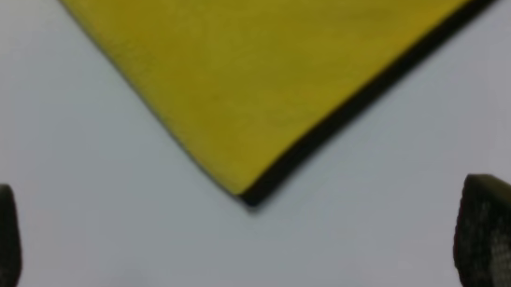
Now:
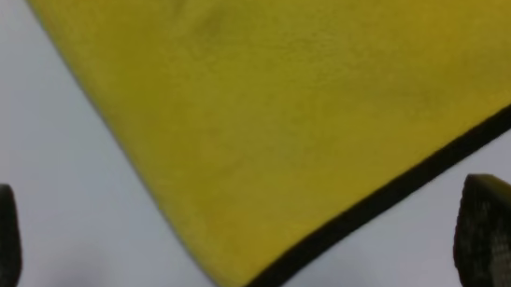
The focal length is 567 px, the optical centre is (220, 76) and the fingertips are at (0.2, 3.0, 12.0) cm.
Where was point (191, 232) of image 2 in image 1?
[198, 147]
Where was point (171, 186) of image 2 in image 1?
[177, 110]
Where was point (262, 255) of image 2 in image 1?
[260, 160]
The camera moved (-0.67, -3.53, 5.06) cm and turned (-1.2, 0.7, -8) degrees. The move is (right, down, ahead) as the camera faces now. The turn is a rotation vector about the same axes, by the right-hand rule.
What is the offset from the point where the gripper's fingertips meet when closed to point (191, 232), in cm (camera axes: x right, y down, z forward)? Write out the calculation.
In image 1: (198, 147)
Lens distortion: small
Corrected for the turn = (198, 147) rotated by (1.2, -0.7, 8) degrees = (182, 131)
Disparity in y = 131 − 232 = -101 px
Pixels from centre = 131 − 76 = 55 px
Depth = (focal length × move down − pixels from centre × move ahead) / disparity = (567 × (-3.53) − 55 × 5.06) / (-101) = (-2001.51 − 278.3) / (-101) = -2279.81 / (-101) = 22.6 cm
Right of the camera = (x − centre x) × depth / focal length = (191 − 220) × 22.6 / 567 = -1.2 cm
Down from the camera = (y − centre y) × depth / focal length = (232 − 76) × 22.6 / 567 = 6.2 cm
From the fingertips = (right, down, depth) − fingertips = (-1.2, 6.2, 22.6) − (0.2, 3.0, 12.0) = (-1.4, 3.2, 10.6) cm
Is that point where the fingertips would close? no
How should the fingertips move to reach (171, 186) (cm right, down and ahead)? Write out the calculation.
In image 1: (177, 110)
Lens distortion: small
Corrected for the turn = (177, 110) rotated by (1.2, -0.7, 8) degrees = (167, 91)
Disparity in y = 91 − 186 = -95 px
Pixels from centre = 91 − 76 = 15 px
Depth = (focal length × move down − pixels from centre × move ahead) / disparity = (567 × (-3.53) − 15 × 5.06) / (-95) = (-2001.51 − 75.9) / (-95) = -2077.41 / (-95) = 21.9 cm
Right of the camera = (x − centre x) × depth / focal length = (171 − 220) × 21.9 / 567 = -1.9 cm
Down from the camera = (y − centre y) × depth / focal length = (186 − 76) × 21.9 / 567 = 4.2 cm
From the fingertips = (right, down, depth) − fingertips = (-1.9, 4.2, 21.9) − (0.2, 3.0, 12.0) = (-2.1, 1.2, 9.9) cm
Is that point where the fingertips would close? no
